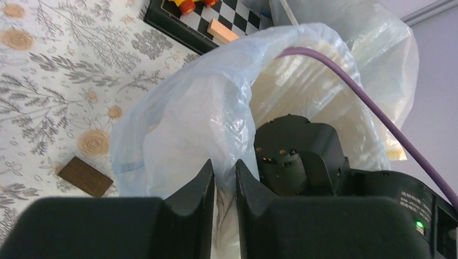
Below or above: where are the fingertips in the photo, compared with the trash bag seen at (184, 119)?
In the photo, the fingertips are below the trash bag seen at (184, 119).

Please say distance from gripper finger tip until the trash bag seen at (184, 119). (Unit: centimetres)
The trash bag seen at (184, 119) sits 3.8 centimetres from the gripper's fingertips.

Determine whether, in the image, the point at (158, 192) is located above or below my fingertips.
The point at (158, 192) appears below the fingertips in the image.

